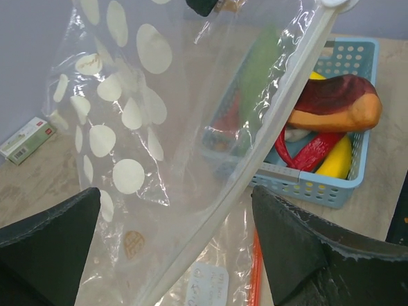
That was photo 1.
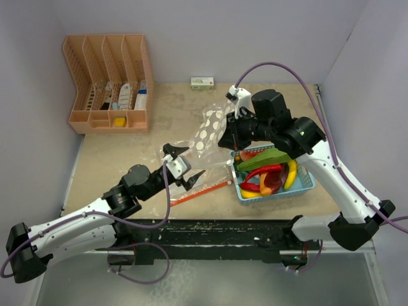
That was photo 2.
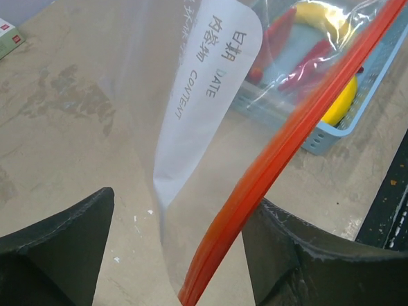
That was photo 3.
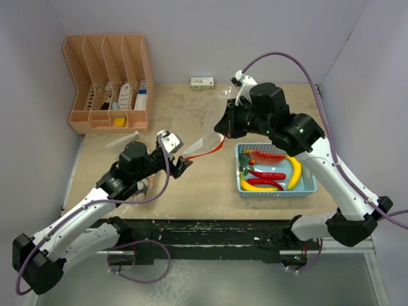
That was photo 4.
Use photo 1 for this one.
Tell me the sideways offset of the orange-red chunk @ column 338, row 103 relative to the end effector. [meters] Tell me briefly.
Maybe 0.206 meters right.
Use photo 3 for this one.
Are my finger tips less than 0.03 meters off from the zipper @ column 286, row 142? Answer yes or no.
no
